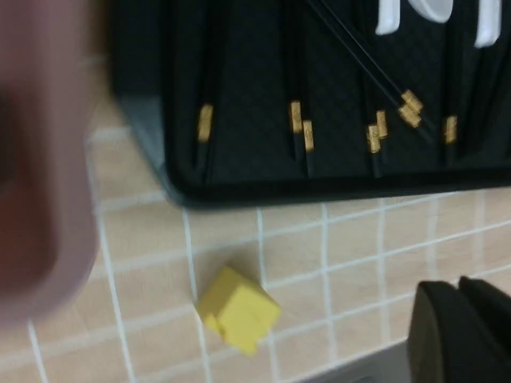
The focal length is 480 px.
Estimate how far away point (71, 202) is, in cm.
19.0
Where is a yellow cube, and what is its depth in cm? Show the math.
Location: (238, 311)
Opposite edges: (207, 288), (268, 331)
Size in the image = sqrt((268 - 207)^2 + (331 - 288)^2) = 75 px
Real size ≈ 4.8 cm
Distance = focal length * real size / size in the image = 480 * 4.8 / 75 = 30.7 cm
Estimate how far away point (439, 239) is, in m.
0.393
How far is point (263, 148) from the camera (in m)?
0.305
